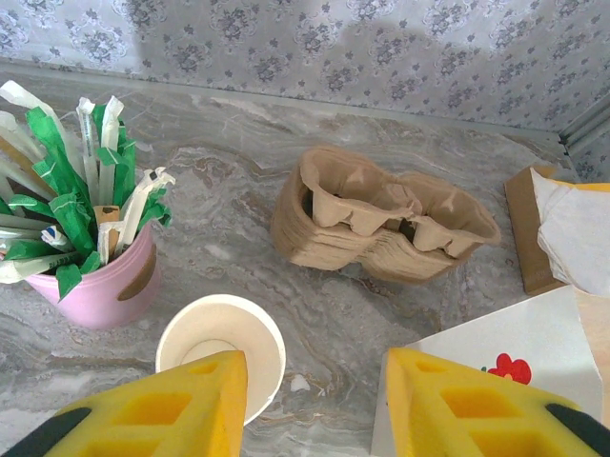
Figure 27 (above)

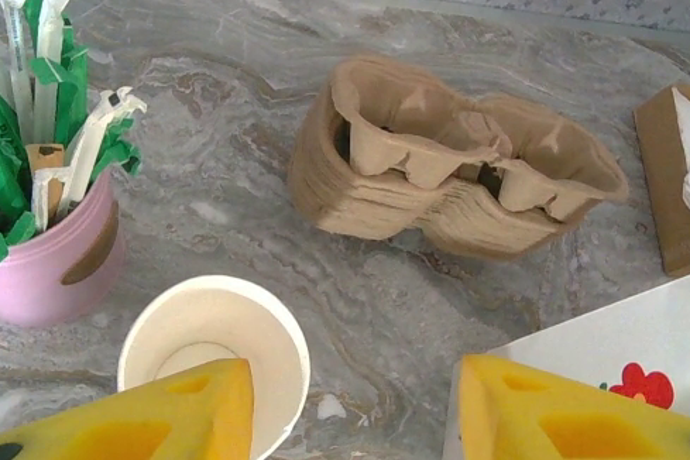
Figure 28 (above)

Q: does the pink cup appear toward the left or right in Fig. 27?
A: left
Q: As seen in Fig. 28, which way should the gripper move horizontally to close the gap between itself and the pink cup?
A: left
